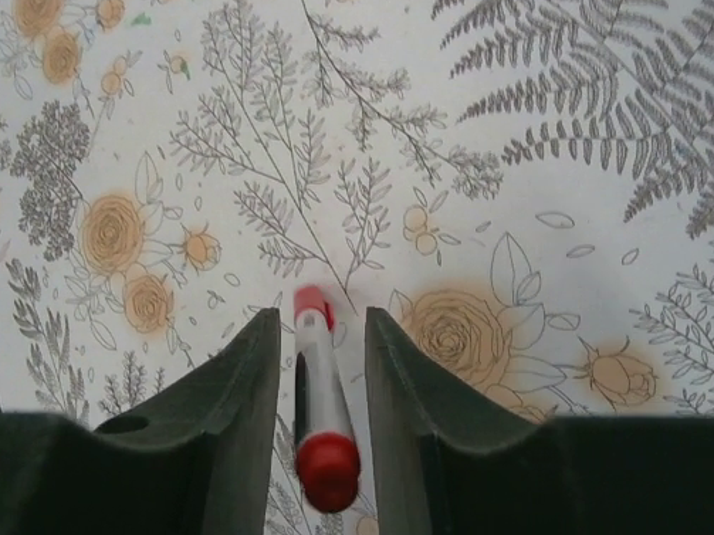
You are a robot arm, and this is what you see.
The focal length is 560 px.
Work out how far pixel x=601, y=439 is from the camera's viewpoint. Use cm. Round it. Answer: 3 centimeters
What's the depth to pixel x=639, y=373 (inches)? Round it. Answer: 7 inches
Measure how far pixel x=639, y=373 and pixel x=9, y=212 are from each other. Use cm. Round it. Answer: 31 centimeters
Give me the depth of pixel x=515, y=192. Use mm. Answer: 199 millimeters
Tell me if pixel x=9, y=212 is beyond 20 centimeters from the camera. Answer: yep
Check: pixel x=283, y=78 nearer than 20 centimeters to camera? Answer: nope
